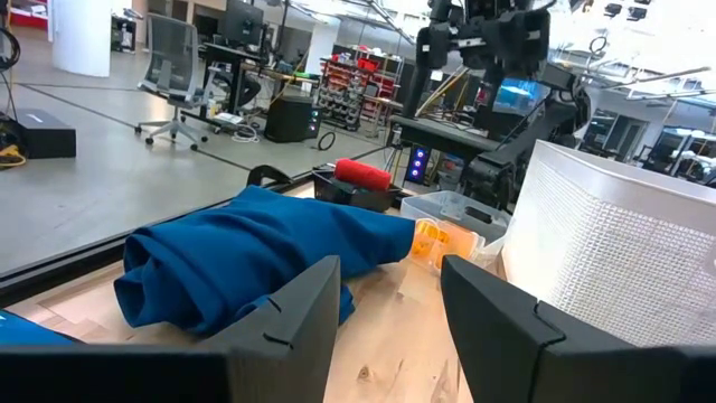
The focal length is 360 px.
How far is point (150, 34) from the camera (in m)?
3.241
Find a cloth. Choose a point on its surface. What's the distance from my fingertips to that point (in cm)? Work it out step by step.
Where the fingertips would meet: pixel (394, 268), depth ~ 11.0 cm
Cloth: pixel (213, 259), depth ~ 30.3 cm
Ahead = object depth - fingertip depth = 30.3 - 11.0 = 19.3 cm
Right of the fingertips ~ -13.4 cm
Down from the fingertips ~ 2.6 cm
Total distance = sqrt(ahead**2 + right**2 + down**2) = sqrt(19.3**2 + (-13.4)**2 + 2.6**2) = 23.6 cm
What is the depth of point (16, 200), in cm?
196.7
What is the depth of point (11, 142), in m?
2.426
